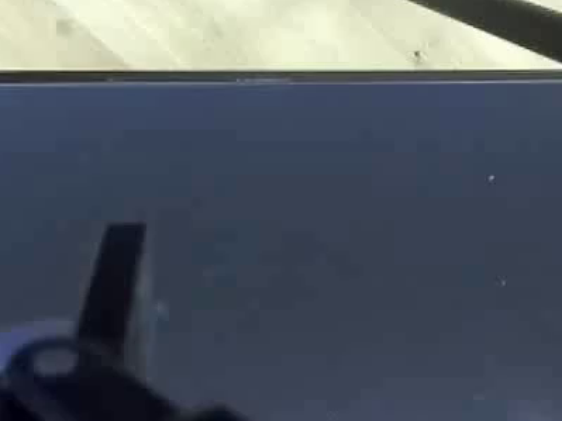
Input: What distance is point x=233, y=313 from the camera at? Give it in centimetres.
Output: 56.1 centimetres or so.
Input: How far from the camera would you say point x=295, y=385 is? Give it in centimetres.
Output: Its depth is about 59.1 centimetres.
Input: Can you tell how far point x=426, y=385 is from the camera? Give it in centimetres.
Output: 62.3 centimetres from the camera.
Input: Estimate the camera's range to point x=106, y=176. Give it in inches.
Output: Approximately 20.1 inches.
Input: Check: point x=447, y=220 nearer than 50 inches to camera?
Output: yes
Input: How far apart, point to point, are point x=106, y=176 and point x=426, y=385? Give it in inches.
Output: 9.4 inches or so.
